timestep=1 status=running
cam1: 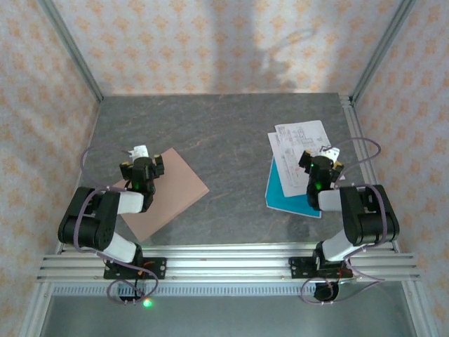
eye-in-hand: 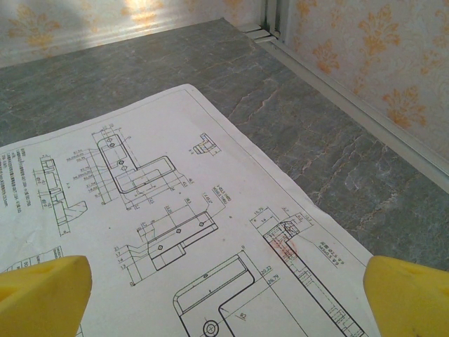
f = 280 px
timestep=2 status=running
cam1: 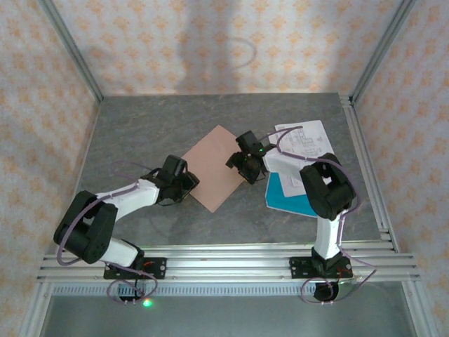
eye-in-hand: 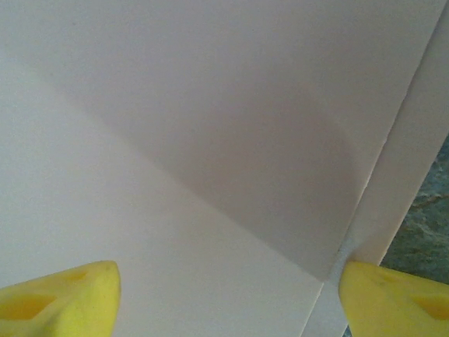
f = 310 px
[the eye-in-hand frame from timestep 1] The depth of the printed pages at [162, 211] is 19.6 cm.
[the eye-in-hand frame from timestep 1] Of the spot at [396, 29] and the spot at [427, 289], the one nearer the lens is the spot at [427, 289].
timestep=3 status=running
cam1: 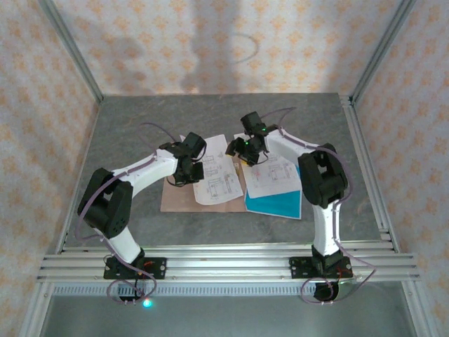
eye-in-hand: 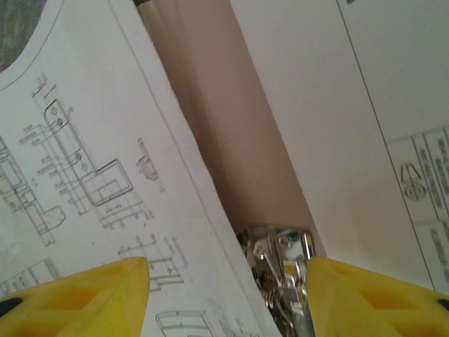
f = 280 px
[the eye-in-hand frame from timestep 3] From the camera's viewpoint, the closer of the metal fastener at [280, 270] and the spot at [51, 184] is the metal fastener at [280, 270].
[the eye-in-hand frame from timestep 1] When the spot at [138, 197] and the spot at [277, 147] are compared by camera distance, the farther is the spot at [277, 147].
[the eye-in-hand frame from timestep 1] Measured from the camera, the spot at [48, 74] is 34.3 cm away.
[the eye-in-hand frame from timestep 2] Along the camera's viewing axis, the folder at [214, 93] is 8.9 cm out.
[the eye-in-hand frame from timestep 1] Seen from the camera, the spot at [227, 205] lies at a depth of 19.8 cm.
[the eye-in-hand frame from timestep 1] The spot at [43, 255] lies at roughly 17.7 cm from the camera.
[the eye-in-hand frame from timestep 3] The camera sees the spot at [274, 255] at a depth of 12.3 cm.
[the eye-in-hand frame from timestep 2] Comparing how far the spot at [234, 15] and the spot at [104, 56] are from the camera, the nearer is the spot at [234, 15].
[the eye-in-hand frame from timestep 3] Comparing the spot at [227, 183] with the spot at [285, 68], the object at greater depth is the spot at [227, 183].
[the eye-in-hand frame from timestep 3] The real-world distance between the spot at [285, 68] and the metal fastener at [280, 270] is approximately 8.7 cm.
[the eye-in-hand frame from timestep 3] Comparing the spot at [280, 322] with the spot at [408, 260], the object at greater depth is the spot at [280, 322].
